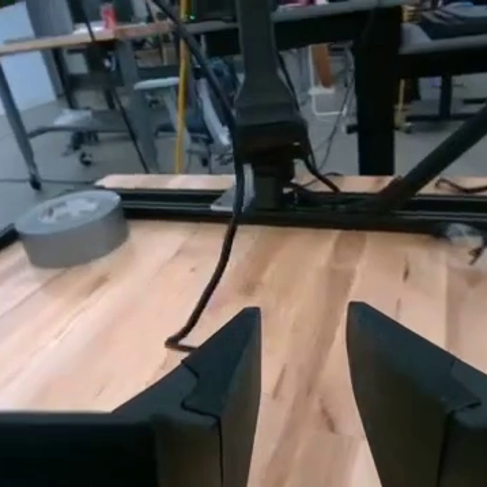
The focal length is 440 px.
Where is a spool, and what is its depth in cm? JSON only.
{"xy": [72, 229], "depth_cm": 53.3}
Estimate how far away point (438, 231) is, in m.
0.500
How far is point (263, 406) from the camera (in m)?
0.322
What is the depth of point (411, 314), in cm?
39.2
